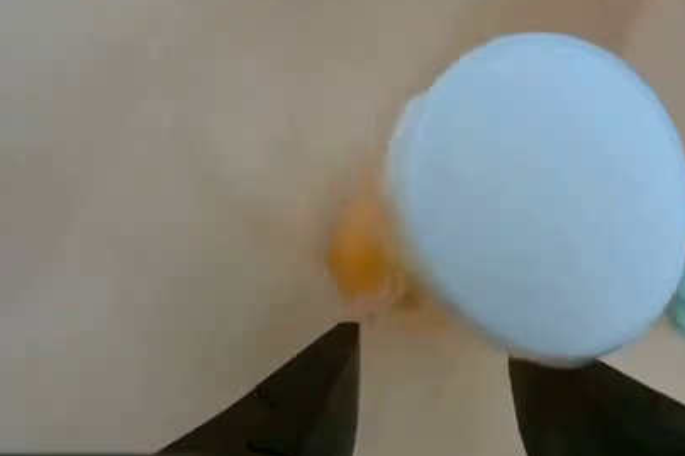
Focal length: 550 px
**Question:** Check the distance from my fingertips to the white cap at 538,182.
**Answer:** That's about 5.2cm.

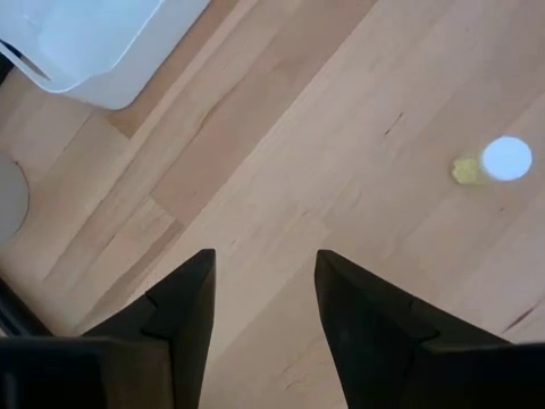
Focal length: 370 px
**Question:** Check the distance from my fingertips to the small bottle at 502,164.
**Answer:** That's about 19.7cm.

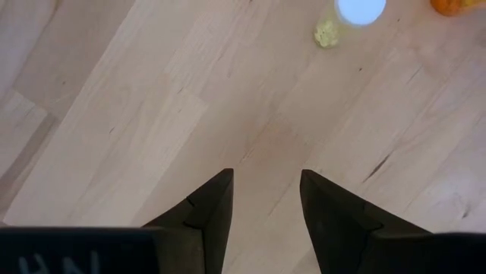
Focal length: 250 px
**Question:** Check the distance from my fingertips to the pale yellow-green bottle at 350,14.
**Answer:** That's about 10.3cm.

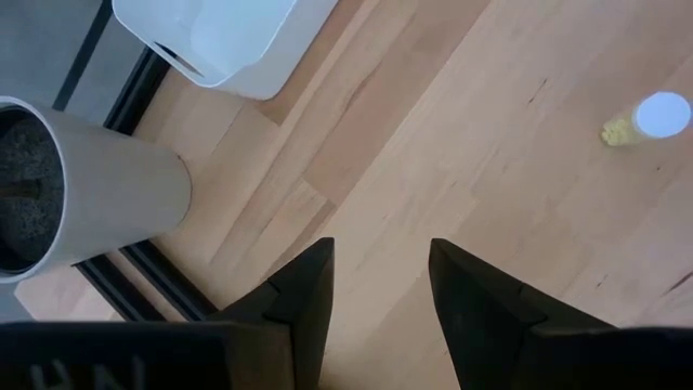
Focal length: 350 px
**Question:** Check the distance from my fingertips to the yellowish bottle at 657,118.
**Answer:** That's about 20.9cm.

